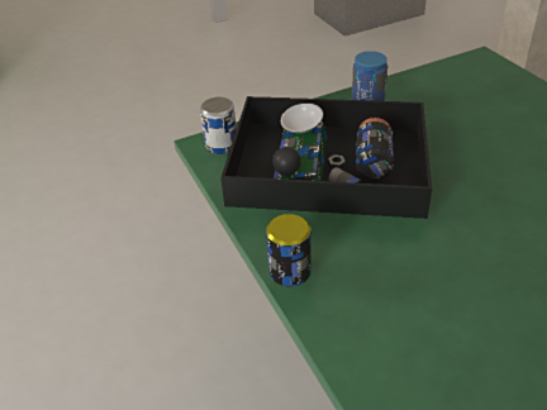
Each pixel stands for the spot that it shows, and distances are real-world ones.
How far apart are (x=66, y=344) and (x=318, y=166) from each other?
3.957 ft

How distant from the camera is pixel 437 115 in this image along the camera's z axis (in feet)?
4.694

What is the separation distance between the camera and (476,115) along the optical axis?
4.670 feet

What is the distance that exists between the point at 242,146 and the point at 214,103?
0.113 metres

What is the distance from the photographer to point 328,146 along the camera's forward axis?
1355 millimetres

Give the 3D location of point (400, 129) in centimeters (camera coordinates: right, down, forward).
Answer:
(29.4, -17.4, 139.0)

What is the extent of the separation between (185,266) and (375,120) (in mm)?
1147

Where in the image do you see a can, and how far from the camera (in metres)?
[218,124], 1.296 metres

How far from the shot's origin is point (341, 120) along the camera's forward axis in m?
1.396

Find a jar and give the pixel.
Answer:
(374, 148)

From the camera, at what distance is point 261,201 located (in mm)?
1200

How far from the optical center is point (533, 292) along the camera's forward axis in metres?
1.027

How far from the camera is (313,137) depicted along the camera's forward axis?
128.4cm

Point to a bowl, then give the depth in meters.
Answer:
(301,118), 1.337 meters

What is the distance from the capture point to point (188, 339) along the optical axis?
198.2 cm

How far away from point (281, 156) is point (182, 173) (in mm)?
1509

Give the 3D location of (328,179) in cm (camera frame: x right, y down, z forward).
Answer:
(11.5, -5.5, 126.8)

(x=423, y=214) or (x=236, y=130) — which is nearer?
(x=423, y=214)

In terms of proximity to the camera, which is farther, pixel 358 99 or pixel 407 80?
pixel 407 80

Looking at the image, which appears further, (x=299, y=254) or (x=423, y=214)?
(x=423, y=214)
